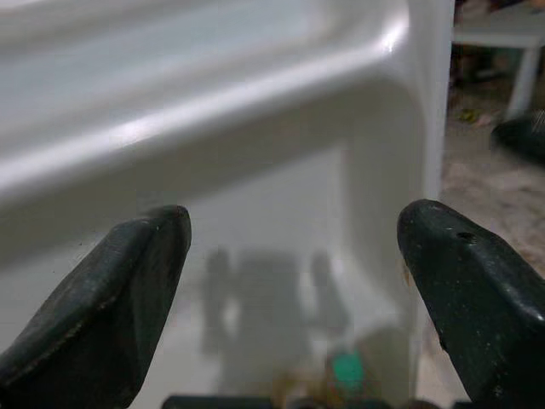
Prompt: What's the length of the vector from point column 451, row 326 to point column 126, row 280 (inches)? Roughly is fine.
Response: roughly 3 inches

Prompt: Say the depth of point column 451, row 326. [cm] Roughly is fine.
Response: The camera is 8 centimetres from point column 451, row 326.

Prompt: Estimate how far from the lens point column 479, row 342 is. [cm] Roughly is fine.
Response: I'd estimate 7 centimetres.

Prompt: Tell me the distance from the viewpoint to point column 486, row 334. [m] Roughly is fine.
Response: Looks like 0.07 metres.

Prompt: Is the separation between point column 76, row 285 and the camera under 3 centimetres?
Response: No.

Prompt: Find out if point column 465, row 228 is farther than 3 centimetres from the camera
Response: Yes.

